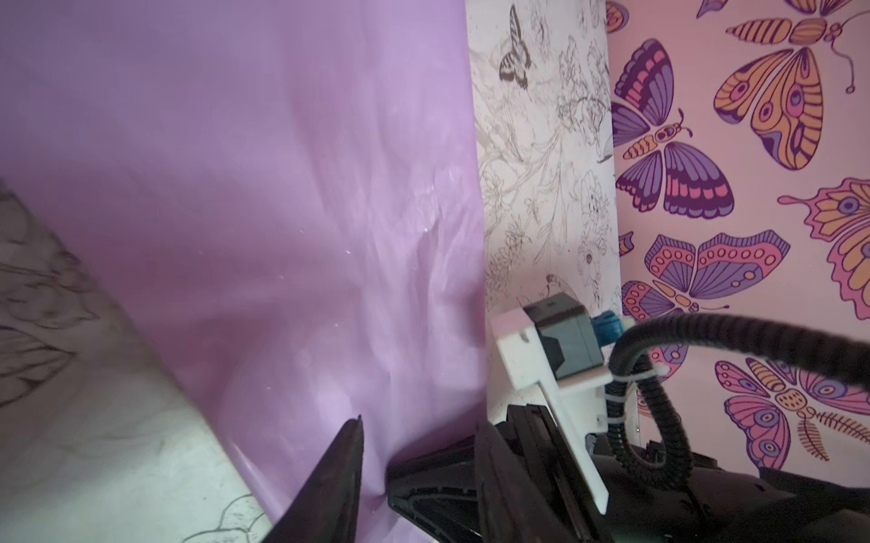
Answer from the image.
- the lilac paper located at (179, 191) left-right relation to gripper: left
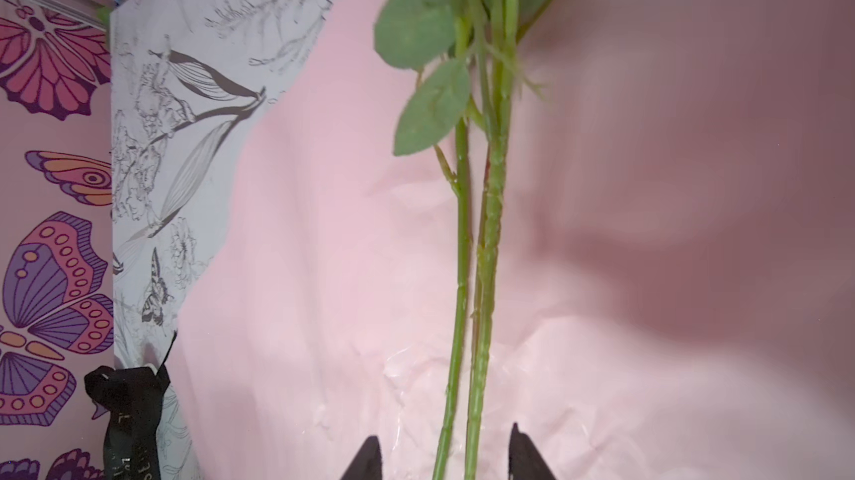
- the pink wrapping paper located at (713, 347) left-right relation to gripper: right
